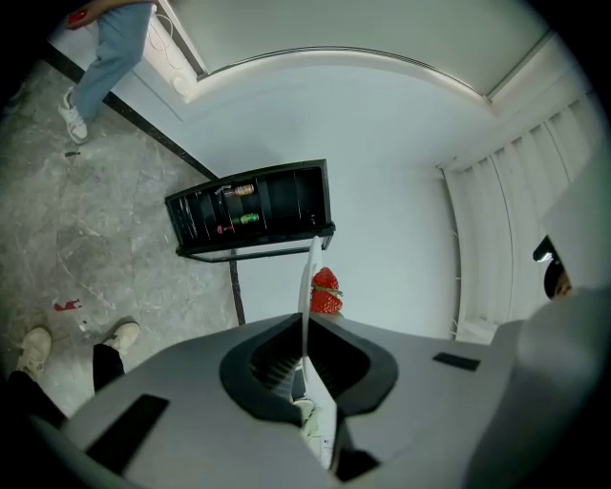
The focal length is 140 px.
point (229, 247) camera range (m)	0.781
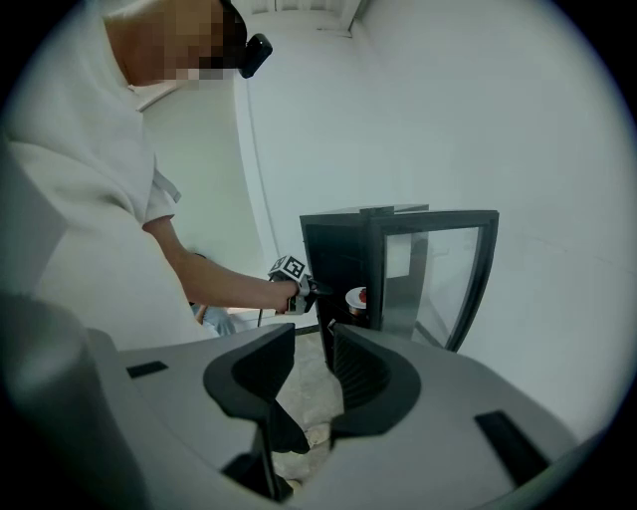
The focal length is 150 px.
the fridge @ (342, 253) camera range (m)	0.645
